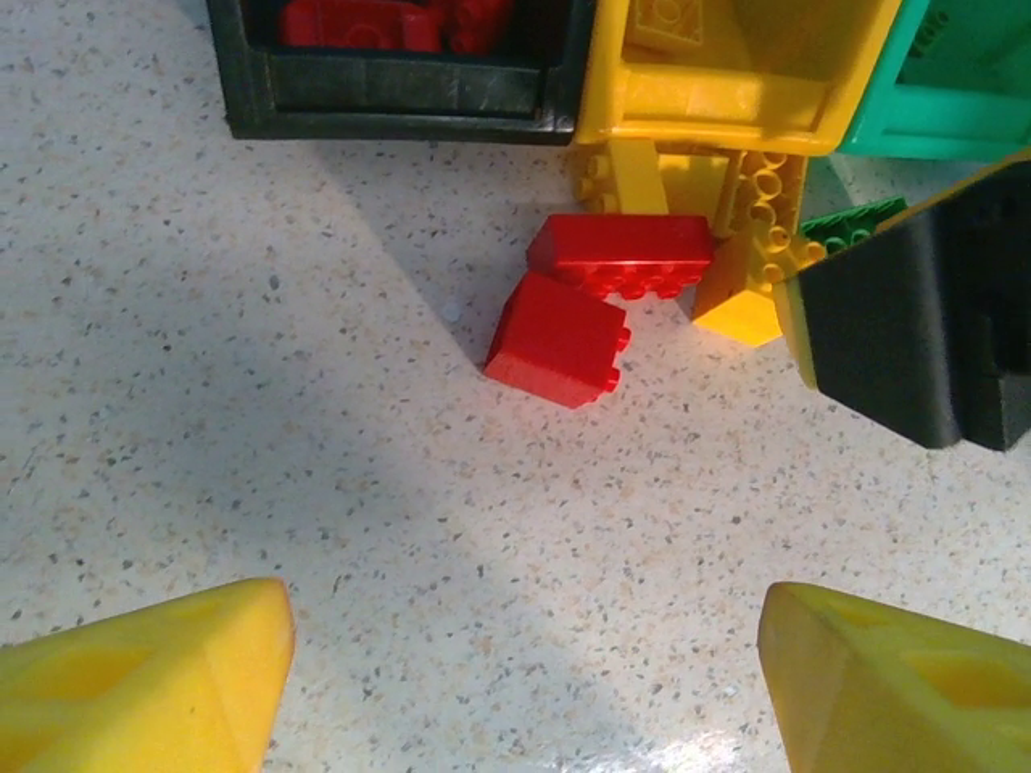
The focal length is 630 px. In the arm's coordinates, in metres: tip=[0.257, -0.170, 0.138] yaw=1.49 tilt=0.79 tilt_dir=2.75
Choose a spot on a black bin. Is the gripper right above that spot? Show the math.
Black bin: at (405, 100)
Spot straight below the gripper: (414, 582)
Gap right in the picture: about -0.017 m
Gap up in the picture: about 0.157 m
Picture right, in the arm's axes = (cos(yaw), sin(yaw)) = (cos(1.49), sin(1.49)) = (0.081, 0.997)
Picture up, in the arm's axes = (-sin(yaw), cos(yaw)) = (-0.997, 0.081)
Move = gap right * picture right + gap up * picture up = -0.017 * (0.081, 0.997) + 0.157 * (-0.997, 0.081) = (-0.158, -0.004) m
New position = tip + move = (0.257, -0.170) + (-0.158, -0.004) = (0.099, -0.174) m
Distance to move = sqrt((-0.158)^2 + (-0.004)^2) = 0.158 m
Lined up (within 0.02 m)? 0.158 >= 0.02, so no
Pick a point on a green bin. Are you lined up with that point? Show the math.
Green bin: at (951, 113)
Spot straight below the gripper: (414, 582)
Gap right in the picture: about 0.219 m
Gap up in the picture: about 0.198 m
Picture right, in the arm's axes = (cos(yaw), sin(yaw)) = (cos(1.49), sin(1.49)) = (0.081, 0.997)
Picture up, in the arm's axes = (-sin(yaw), cos(yaw)) = (-0.997, 0.081)
Move = gap right * picture right + gap up * picture up = 0.219 * (0.081, 0.997) + 0.198 * (-0.997, 0.081) = (-0.180, 0.234) m
New position = tip + move = (0.257, -0.170) + (-0.180, 0.234) = (0.077, 0.064) m
Distance to move = sqrt((-0.180)^2 + 0.234^2) = 0.295 m
Lined up (within 0.02 m)? 0.295 >= 0.02, so no
